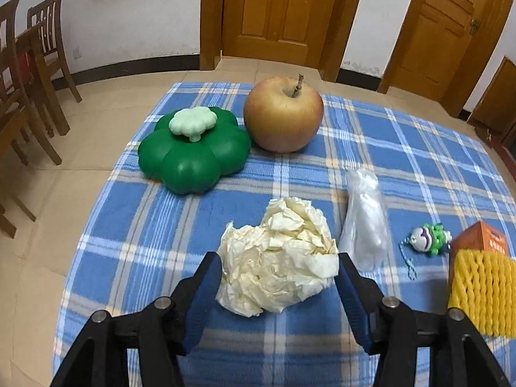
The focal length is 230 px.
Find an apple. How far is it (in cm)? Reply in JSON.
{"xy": [283, 112], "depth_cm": 17.1}
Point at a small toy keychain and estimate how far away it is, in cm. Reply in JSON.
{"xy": [429, 238], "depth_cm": 15.7}
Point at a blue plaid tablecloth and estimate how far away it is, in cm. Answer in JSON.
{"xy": [416, 150], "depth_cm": 25.4}
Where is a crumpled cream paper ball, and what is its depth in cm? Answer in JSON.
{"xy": [279, 257], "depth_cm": 10.9}
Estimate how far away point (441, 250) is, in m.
0.163
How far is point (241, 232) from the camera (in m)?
0.119
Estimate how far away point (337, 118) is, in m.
0.263
